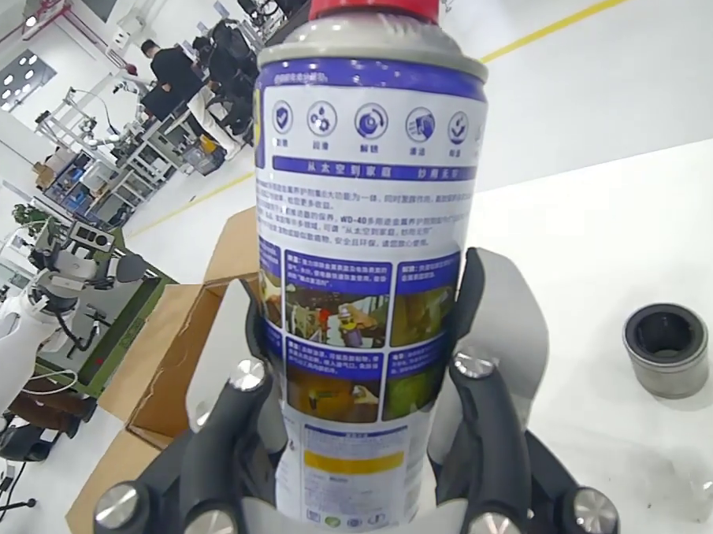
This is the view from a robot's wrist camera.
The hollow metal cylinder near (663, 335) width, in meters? That'd be about 0.050 meters.
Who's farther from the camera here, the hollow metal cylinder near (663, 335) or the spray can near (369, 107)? The hollow metal cylinder, by depth.
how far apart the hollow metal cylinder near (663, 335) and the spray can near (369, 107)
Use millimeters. roughly 307 millimeters
